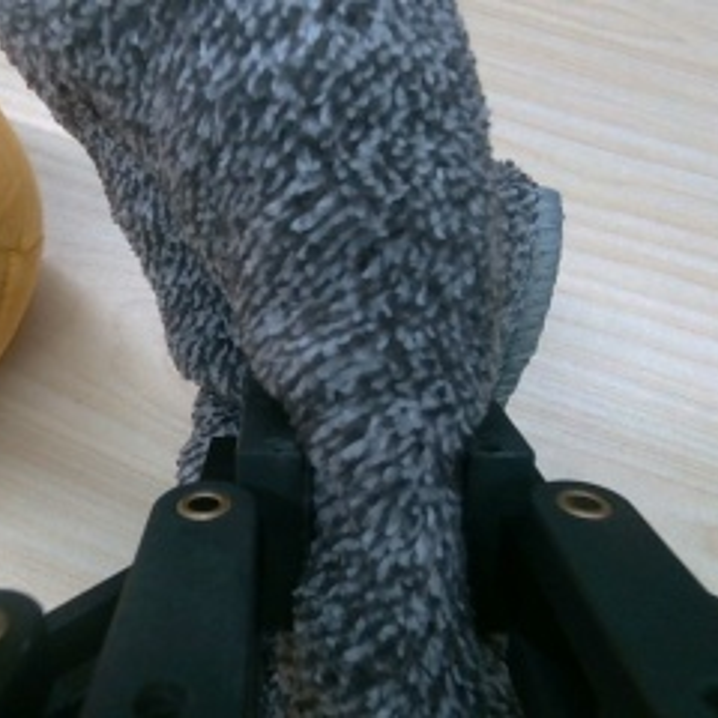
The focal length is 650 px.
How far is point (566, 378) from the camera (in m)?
0.18
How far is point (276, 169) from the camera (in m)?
0.07
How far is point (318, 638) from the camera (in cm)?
7.5
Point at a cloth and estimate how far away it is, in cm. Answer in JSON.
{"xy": [324, 270], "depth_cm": 7.3}
